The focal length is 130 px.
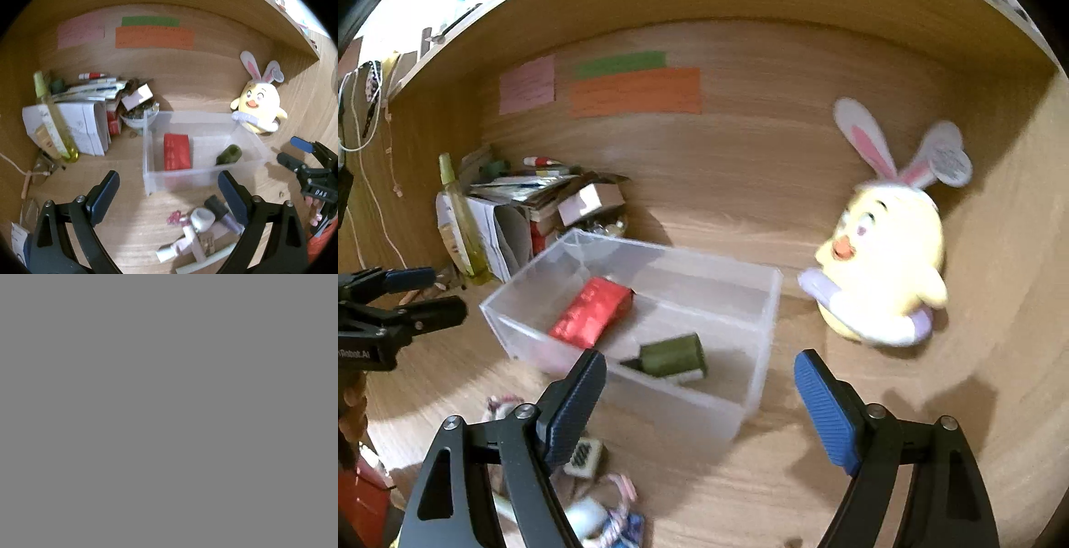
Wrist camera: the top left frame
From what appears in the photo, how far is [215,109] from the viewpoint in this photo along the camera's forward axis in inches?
18.00

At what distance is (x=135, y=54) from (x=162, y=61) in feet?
0.26

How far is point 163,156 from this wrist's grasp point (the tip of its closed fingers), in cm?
16.2

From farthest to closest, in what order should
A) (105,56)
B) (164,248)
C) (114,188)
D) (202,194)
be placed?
(105,56)
(202,194)
(164,248)
(114,188)

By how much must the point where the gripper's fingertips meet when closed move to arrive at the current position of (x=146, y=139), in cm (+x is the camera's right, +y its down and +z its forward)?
(-3.9, -2.9, 8.6)

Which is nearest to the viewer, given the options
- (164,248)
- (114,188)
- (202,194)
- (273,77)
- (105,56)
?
(114,188)

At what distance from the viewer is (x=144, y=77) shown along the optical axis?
334mm

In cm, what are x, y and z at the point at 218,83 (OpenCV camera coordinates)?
(16.3, -17.6, 38.7)

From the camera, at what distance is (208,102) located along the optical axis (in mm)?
430

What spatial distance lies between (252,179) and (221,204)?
0.13 metres

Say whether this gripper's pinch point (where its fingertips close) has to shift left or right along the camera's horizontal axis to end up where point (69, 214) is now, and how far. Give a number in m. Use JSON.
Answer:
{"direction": "left", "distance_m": 0.057}

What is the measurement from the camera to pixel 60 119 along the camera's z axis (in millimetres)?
193

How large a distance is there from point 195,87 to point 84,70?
341 millimetres

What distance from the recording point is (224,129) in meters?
0.35

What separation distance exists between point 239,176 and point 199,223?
0.463ft

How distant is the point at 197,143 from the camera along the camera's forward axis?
0.33m

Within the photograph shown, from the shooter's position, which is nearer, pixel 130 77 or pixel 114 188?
pixel 114 188

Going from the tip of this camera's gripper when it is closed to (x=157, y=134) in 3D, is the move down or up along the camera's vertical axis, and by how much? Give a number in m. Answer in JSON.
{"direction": "up", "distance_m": 0.039}

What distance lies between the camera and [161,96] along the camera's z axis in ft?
1.26

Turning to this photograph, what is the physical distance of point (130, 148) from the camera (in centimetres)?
30.2

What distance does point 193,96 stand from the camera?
1.325ft

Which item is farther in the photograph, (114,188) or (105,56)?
(105,56)

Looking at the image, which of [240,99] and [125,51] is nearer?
[125,51]

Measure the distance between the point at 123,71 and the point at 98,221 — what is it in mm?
348

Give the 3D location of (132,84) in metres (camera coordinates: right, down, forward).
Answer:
(-0.085, -0.119, 0.276)

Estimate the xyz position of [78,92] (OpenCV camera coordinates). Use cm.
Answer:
(-19.5, -9.6, 21.7)

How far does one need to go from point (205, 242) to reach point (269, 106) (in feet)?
1.26
